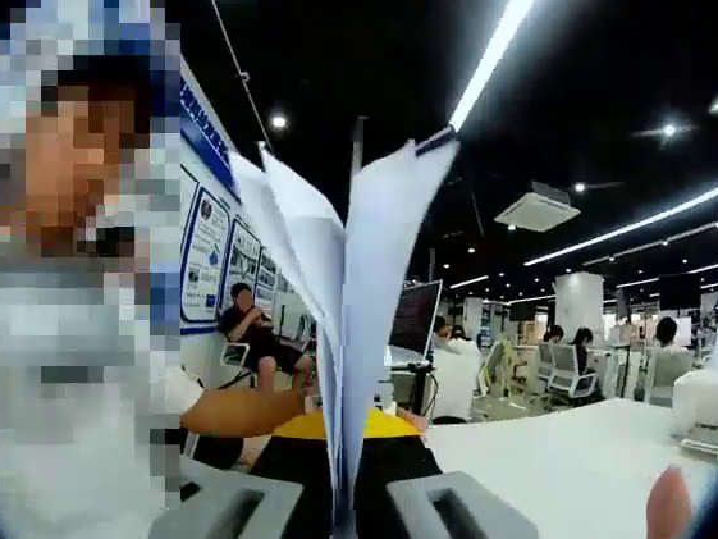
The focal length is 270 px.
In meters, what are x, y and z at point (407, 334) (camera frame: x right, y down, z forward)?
(0.164, 0.216, 0.871)

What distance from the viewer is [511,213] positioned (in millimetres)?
3064

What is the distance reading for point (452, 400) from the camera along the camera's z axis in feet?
6.135

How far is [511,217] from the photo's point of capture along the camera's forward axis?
3.149m

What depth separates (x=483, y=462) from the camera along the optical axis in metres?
0.370

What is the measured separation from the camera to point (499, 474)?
1.038ft

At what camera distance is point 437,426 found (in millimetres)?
575

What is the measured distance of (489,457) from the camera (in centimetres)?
38.5

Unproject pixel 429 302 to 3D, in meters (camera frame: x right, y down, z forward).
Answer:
(0.217, 0.100, 0.806)

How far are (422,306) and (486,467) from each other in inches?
21.63

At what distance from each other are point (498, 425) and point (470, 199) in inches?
24.86

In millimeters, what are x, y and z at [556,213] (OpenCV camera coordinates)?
(2500, -758, 2699)

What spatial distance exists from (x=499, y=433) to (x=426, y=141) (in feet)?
2.878

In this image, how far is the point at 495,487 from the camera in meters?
0.278

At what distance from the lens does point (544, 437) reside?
440mm
